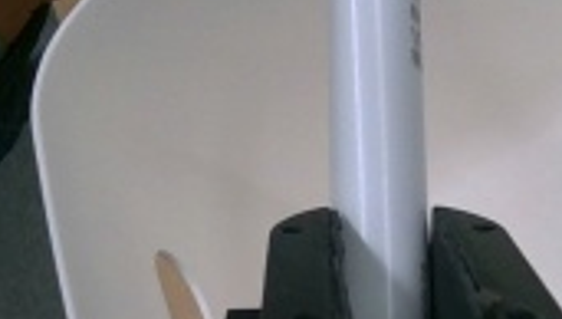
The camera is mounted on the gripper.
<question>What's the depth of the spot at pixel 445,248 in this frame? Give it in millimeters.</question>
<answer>About 88 millimeters from the camera.</answer>
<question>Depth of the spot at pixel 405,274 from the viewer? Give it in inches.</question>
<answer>Its depth is about 3.6 inches.</answer>
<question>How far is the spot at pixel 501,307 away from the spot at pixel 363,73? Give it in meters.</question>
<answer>Just about 0.045 meters.</answer>
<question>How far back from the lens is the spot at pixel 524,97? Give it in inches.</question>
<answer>That's 10.2 inches.</answer>
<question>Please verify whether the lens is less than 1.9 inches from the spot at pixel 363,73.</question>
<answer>no</answer>
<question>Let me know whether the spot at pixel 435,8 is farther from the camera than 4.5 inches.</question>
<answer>yes</answer>
